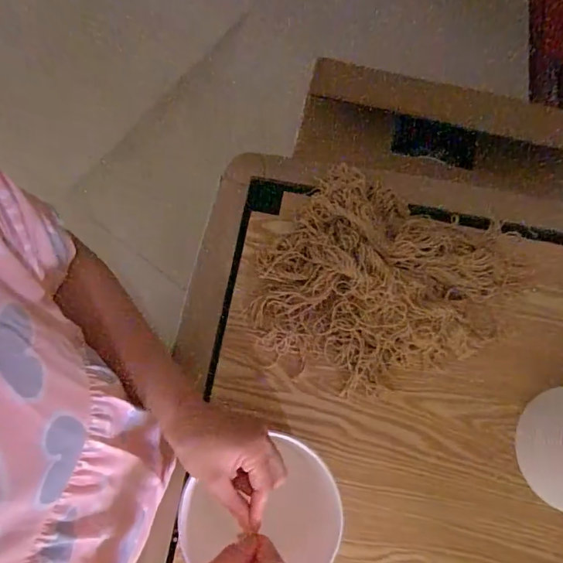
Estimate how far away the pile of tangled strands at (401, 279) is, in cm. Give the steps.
Endpoints: (269, 245), (476, 349)
Real span ≈ 31.7 cm
Span in pixels = √((476 - 269)² + (349 - 245)²) = 232 px
Focal length ≈ 450 px
Distance = focal length × real span / span in pixels = 450 × 31.7 / 232 = 61.5 cm
